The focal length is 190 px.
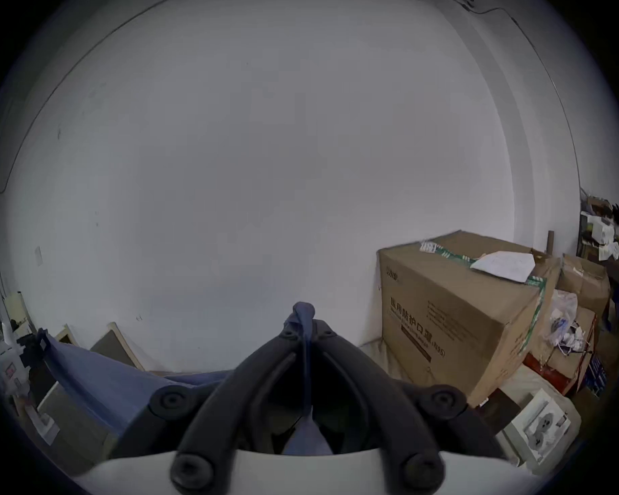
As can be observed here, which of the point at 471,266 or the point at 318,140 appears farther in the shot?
the point at 318,140

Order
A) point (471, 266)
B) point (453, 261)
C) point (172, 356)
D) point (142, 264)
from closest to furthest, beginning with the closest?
1. point (471, 266)
2. point (453, 261)
3. point (142, 264)
4. point (172, 356)

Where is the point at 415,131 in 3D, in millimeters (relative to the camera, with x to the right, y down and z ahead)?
(489, -527, 686)

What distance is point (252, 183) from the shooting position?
66.1cm

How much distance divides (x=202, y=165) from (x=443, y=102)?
1.22m

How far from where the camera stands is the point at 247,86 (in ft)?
1.83

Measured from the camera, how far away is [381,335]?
91.2 centimetres

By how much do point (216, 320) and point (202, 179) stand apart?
0.61 m

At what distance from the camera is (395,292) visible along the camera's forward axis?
2.315ft

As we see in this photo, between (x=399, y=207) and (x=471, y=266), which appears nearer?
(x=471, y=266)

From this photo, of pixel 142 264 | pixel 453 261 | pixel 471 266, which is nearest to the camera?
pixel 471 266

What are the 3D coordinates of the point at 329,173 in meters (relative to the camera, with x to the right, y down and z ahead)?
(0.077, -0.282, 0.691)

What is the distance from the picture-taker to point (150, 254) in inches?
25.65

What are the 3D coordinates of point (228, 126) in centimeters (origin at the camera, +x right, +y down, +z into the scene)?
(-30.5, -46.1, 59.1)

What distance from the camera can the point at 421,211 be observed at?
78.5 centimetres

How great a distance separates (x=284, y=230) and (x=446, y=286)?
574 millimetres

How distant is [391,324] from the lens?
2.561ft

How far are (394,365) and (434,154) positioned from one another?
3.284 feet

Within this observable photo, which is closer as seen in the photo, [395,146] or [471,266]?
[471,266]

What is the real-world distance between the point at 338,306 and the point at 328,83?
0.97 meters

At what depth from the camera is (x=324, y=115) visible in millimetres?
630

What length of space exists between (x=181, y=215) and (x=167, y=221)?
80 millimetres

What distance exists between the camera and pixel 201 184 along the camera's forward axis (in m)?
0.63
